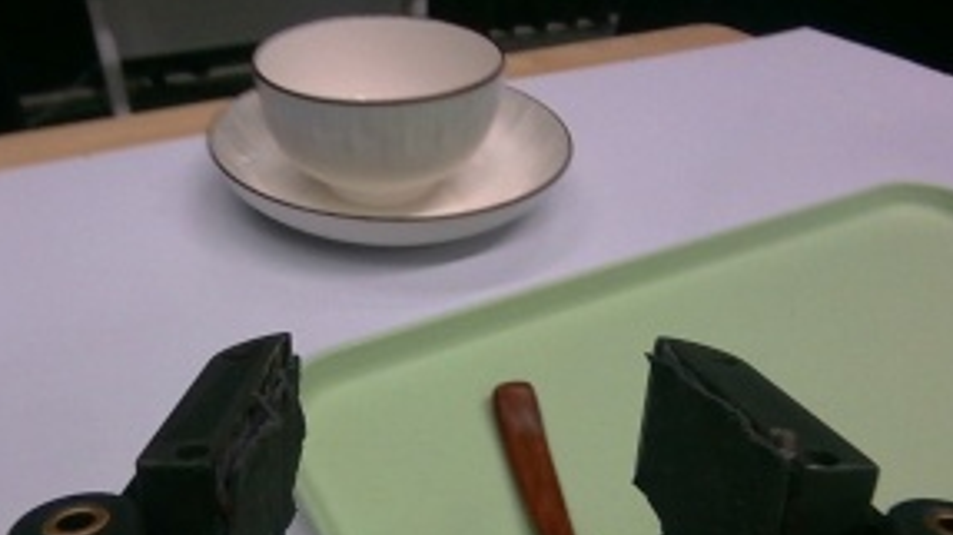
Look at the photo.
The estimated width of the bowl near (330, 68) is 10.0 cm.
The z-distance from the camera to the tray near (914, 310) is 31.2 cm.
